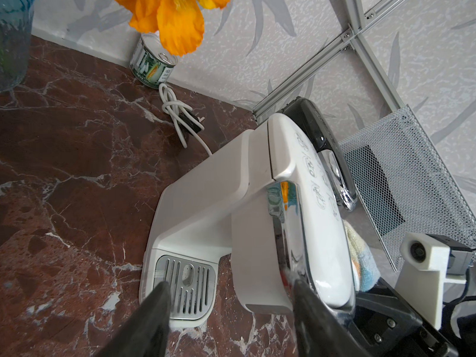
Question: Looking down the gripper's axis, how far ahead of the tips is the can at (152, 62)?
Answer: Still 14.6 in.

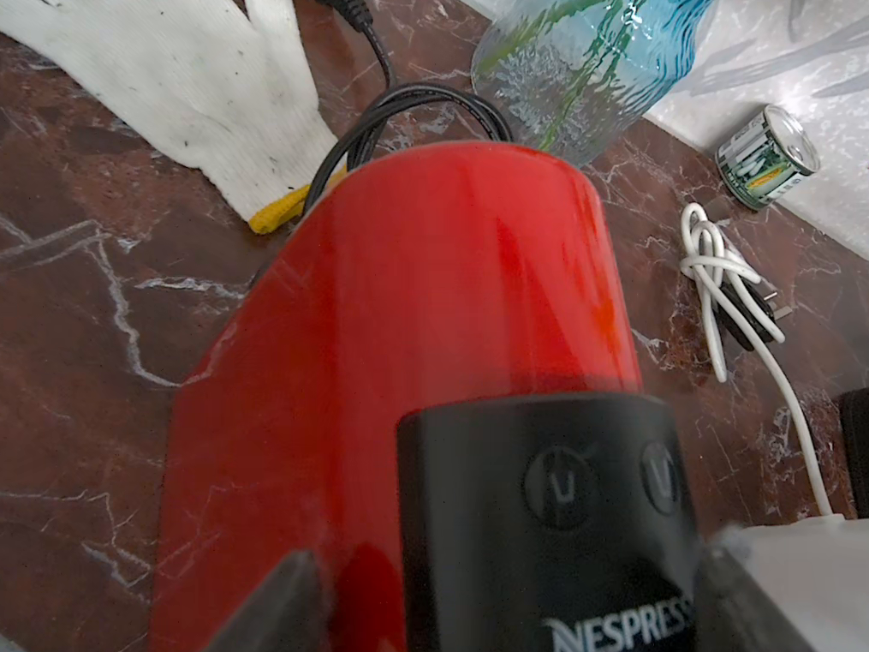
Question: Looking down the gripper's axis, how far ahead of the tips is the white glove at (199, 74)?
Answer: Still 9.8 in.

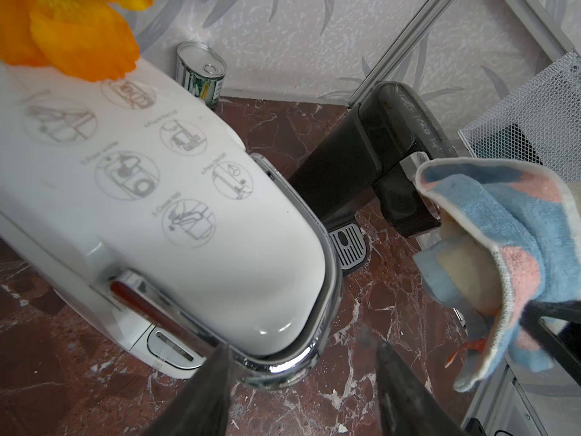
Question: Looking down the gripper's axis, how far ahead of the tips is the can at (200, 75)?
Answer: Still 14.8 in.

